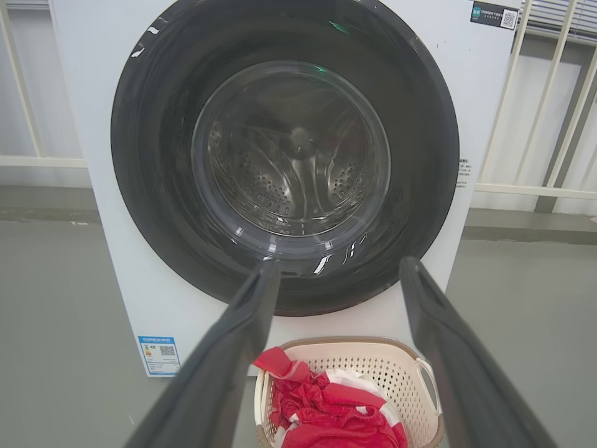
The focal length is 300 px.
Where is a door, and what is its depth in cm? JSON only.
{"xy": [425, 124], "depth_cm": 41.1}
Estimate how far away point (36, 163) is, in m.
1.230
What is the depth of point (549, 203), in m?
1.738
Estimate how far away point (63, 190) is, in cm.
134.6
